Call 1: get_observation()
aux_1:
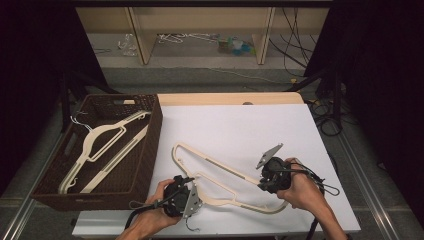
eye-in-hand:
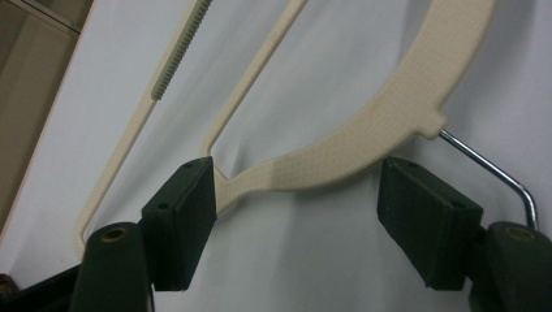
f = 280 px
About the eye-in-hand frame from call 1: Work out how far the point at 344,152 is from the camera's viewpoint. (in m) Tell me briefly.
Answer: Looks like 0.101m.
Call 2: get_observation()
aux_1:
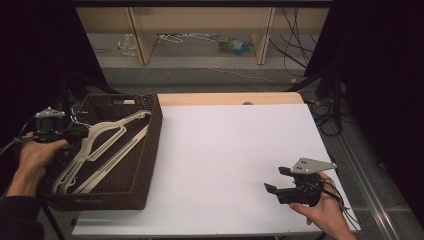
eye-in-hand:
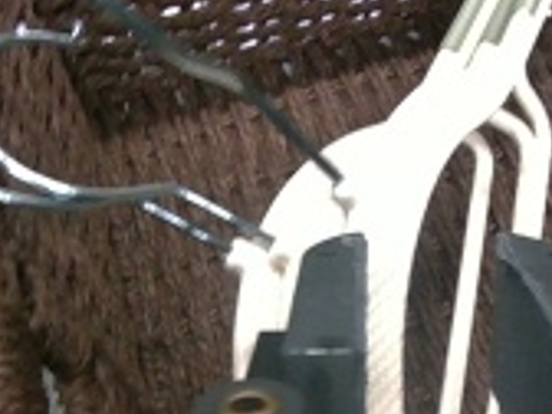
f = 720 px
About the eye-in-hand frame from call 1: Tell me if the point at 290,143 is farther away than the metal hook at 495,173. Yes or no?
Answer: yes
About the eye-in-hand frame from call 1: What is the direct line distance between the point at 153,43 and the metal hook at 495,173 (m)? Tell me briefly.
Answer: That's roughly 0.263m.
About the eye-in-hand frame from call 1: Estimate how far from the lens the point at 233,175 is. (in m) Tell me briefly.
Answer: 0.152m from the camera.
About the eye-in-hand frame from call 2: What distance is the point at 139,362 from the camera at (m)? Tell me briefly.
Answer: 0.241m, roughly.
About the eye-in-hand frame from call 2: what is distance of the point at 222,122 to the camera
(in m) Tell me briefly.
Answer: Looks like 0.299m.
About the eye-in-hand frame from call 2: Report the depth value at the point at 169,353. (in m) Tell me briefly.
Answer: It's 0.249m away.
